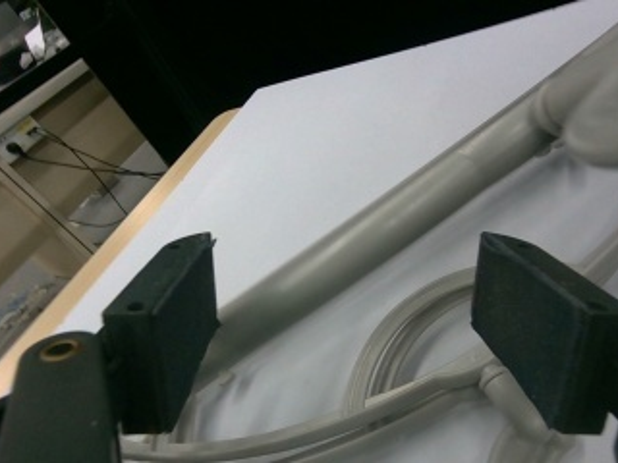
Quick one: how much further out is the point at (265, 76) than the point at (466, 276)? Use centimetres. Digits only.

98.3

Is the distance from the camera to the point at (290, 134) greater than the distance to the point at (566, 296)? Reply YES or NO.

YES

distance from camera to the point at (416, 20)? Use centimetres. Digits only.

89.3

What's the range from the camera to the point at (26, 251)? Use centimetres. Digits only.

140.8

